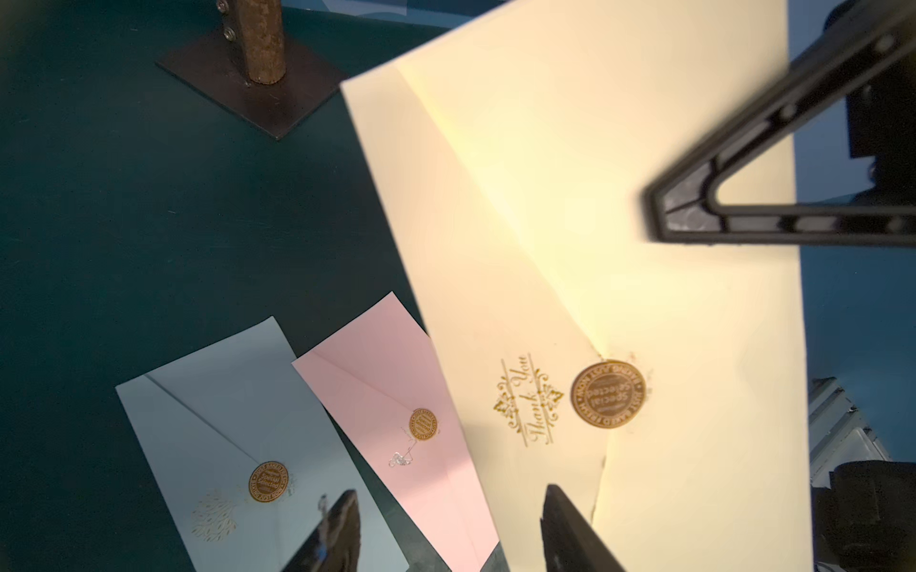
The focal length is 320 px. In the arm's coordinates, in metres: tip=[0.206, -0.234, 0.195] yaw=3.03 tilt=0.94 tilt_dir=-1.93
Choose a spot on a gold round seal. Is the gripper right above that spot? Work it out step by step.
Gold round seal: at (607, 394)
Where the gripper would land: (377, 479)
Error right in the image ≈ 0.058 m
Error up in the image ≈ 0.030 m
Image right, in the arm's axes = (cos(yaw), sin(yaw)) = (cos(3.03), sin(3.03)) = (-0.994, 0.111)
Image up, in the arm's axes = (-sin(yaw), cos(yaw)) = (-0.111, -0.994)
Move = error right * image right + error up * image up = 0.058 * (-0.994, 0.111) + 0.030 * (-0.111, -0.994) = (-0.061, -0.023) m
New position = tip + move = (0.206, -0.234) + (-0.061, -0.023) = (0.145, -0.257) m
Length of the move = sqrt((-0.061)^2 + (-0.023)^2) = 0.065 m
Lined up (within 0.02 m)? 0.065 >= 0.02, so no
